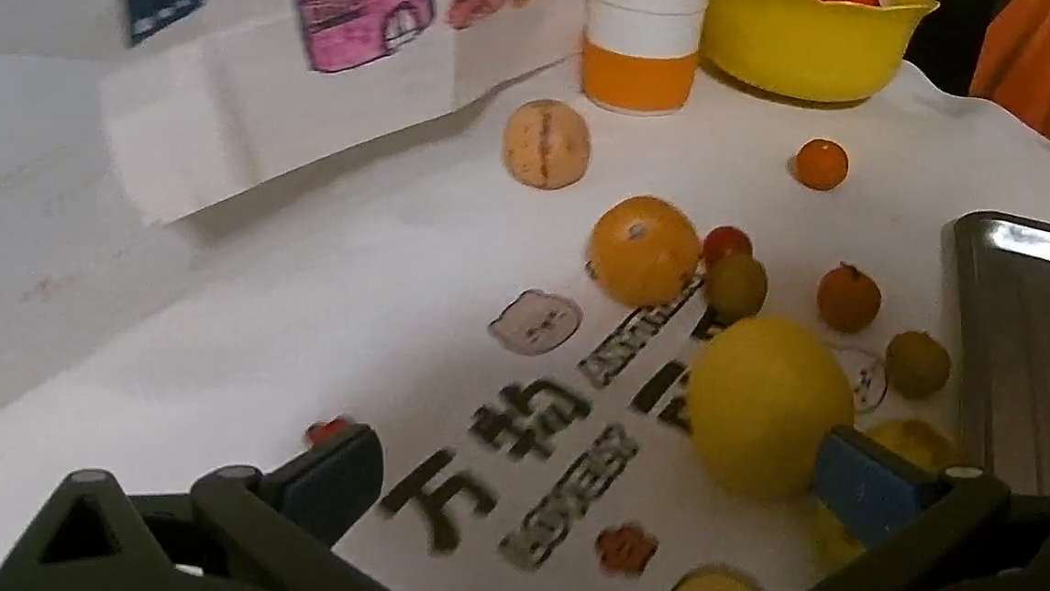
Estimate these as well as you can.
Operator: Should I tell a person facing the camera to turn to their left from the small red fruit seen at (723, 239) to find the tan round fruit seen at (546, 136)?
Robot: no
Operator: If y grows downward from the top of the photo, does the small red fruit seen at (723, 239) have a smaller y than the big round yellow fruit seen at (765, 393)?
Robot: yes
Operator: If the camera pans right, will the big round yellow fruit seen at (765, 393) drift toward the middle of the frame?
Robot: yes
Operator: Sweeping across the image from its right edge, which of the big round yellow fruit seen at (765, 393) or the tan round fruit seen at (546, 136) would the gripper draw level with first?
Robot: the big round yellow fruit
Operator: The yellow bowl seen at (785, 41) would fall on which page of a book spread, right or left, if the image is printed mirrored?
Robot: left
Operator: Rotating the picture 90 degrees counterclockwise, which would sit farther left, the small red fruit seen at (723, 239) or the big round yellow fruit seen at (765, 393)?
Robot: the small red fruit
